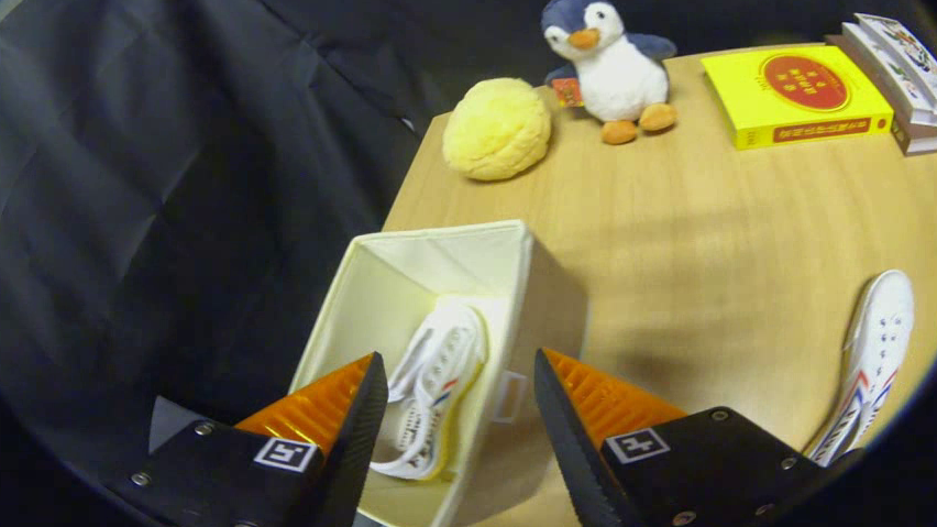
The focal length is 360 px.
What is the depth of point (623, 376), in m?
0.263
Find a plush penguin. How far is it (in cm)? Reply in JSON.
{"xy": [612, 70], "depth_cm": 37.2}
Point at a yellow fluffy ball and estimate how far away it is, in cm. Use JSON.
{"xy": [496, 128], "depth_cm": 43.5}
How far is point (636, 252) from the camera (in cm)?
33.5
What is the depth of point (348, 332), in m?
0.322
